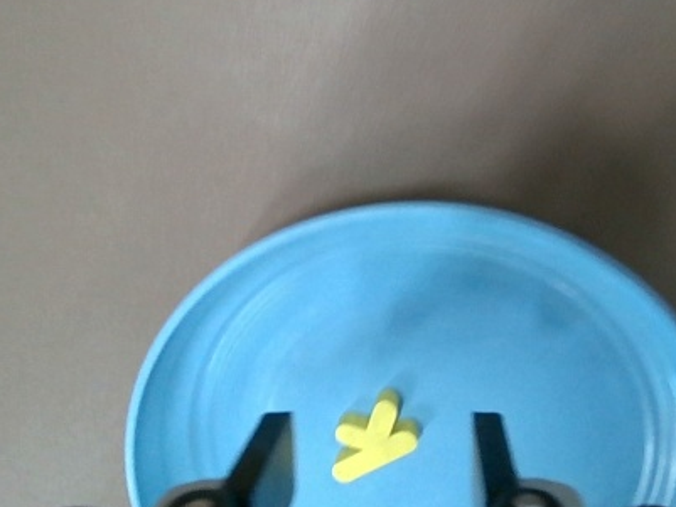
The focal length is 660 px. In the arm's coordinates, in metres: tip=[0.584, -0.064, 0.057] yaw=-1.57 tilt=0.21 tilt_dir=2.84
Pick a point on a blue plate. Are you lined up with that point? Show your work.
Blue plate: pixel (462, 307)
Going straight down, the gripper lands at: (400, 342)
Error right in the picture: about 0.020 m
Error up in the picture: about 0.013 m
Picture right, in the arm's axes = (cos(yaw), sin(yaw)) = (cos(-1.57), sin(-1.57)) = (0.001, -1.000)
Picture up, in the arm's axes = (-sin(yaw), cos(yaw)) = (1.000, 0.001)
Move = error right * picture right + error up * picture up = 0.020 * (0.001, -1.000) + 0.013 * (1.000, 0.001) = (0.013, -0.020) m
New position = tip + move = (0.584, -0.064) + (0.013, -0.020) = (0.597, -0.084) m
Distance to move = sqrt(0.013^2 + (-0.020)^2) = 0.024 m
Lined up (within 0.02 m)? 0.024 >= 0.02, so no
